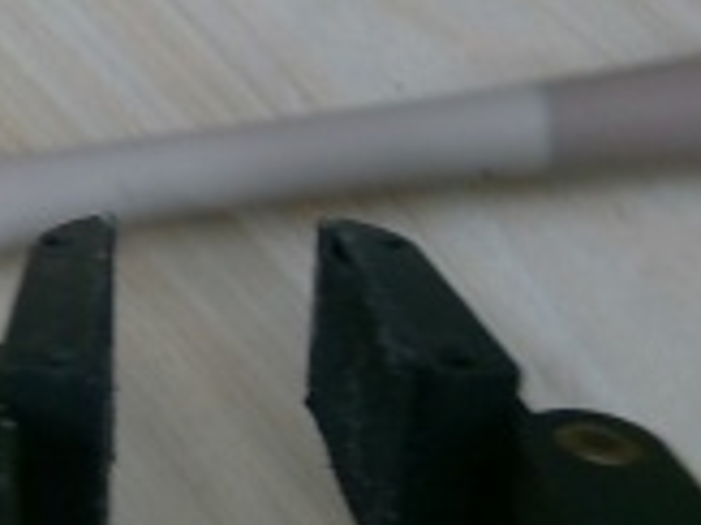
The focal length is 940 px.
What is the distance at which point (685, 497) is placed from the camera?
7.4 centimetres

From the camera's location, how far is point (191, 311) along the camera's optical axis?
0.15 metres

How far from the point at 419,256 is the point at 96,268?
0.03 meters

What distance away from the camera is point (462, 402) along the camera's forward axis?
8.2cm

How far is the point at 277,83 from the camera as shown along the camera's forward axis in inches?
6.43

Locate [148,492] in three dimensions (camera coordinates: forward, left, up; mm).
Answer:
(148, 32, -37)

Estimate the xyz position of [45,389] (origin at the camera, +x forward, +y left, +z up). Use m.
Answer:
(0.076, 0.026, -0.011)

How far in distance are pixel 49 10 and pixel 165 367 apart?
0.07 metres

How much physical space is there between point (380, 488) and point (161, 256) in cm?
7.7

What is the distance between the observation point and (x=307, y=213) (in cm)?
16.1

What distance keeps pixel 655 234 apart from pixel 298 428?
2.70 inches

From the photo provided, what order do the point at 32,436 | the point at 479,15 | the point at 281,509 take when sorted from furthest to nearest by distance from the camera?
the point at 479,15 → the point at 281,509 → the point at 32,436

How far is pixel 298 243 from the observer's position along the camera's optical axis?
15.9cm

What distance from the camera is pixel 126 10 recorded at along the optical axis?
16.0 centimetres

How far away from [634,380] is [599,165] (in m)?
0.04

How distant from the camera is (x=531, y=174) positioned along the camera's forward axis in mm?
168

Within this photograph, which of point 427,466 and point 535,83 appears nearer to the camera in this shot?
point 427,466

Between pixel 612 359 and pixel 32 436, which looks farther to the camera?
pixel 612 359

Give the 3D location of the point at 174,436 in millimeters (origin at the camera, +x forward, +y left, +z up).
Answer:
(150, 29, -28)

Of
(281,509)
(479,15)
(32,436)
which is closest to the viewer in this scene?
(32,436)

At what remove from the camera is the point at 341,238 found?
111 mm

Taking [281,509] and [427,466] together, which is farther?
[281,509]

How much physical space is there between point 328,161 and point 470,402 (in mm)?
80
